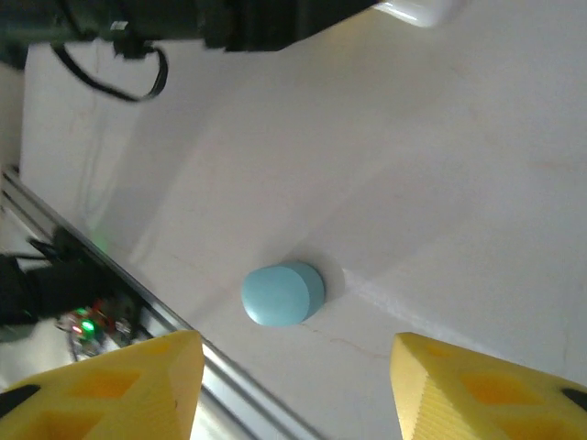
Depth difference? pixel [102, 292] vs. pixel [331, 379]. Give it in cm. by 16.1 centimetres
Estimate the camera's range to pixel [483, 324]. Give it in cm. Roughly 18.9 centimetres from the viewpoint.
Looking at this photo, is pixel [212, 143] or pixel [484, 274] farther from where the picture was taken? Pixel [212, 143] is deeper.
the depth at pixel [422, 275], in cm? It's roughly 20.6 centimetres from the lens.
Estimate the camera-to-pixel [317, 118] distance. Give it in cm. The depth is 23.8 centimetres.
